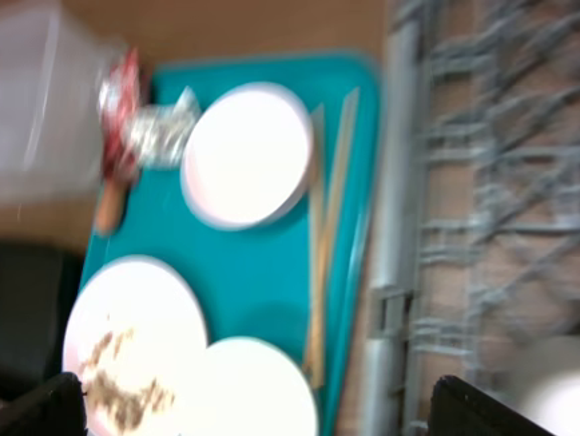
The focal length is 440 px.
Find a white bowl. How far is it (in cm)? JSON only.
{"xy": [249, 149], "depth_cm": 38.1}
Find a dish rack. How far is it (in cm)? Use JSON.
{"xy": [543, 242], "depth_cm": 29.0}
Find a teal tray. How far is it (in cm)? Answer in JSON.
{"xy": [242, 266], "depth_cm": 40.4}
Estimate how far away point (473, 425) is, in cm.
7.6
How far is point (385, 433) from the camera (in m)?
0.250
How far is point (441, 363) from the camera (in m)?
0.307
